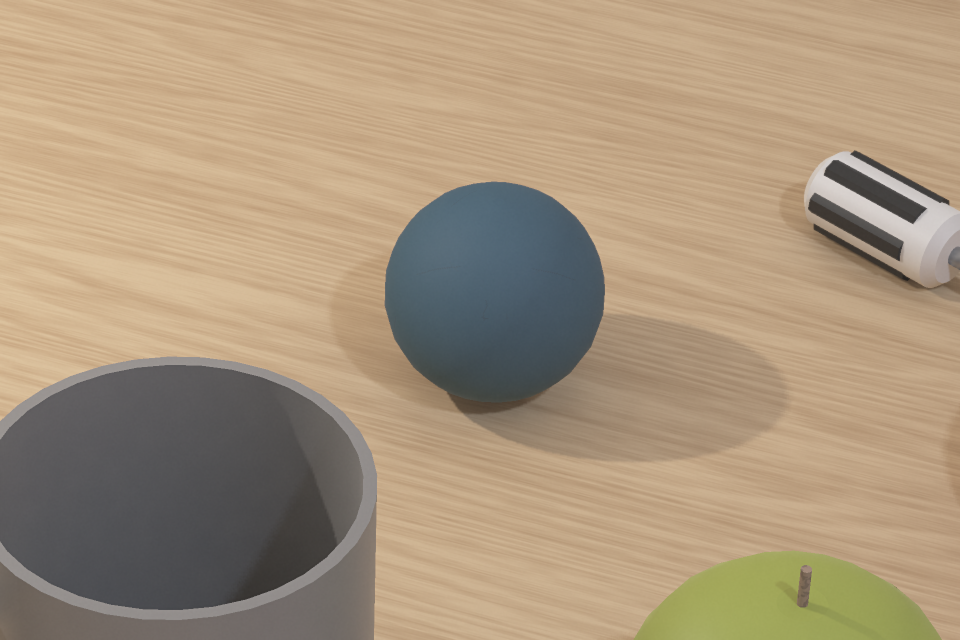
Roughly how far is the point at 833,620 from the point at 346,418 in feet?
0.378

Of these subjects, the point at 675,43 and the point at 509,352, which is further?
the point at 675,43

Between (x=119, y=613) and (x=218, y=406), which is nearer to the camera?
(x=119, y=613)

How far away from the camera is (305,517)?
0.819 m

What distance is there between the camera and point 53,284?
0.996 m

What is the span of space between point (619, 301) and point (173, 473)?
0.685ft

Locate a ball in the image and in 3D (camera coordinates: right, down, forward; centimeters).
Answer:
(494, 291), at (0.4, -0.7, 92.3)

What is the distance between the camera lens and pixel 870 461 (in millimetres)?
947

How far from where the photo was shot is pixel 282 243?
3.329 feet

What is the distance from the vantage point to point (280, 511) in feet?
2.702

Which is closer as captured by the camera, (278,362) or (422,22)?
(278,362)

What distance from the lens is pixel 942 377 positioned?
3.203 ft

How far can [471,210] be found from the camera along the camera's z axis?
932 mm

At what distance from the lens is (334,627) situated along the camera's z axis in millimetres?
765

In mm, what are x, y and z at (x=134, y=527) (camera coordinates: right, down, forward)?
(-79, 48, 832)

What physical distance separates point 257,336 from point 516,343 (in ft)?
0.290

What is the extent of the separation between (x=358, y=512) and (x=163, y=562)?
89mm

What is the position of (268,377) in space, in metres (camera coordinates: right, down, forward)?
(-0.047, 0.013, 0.803)
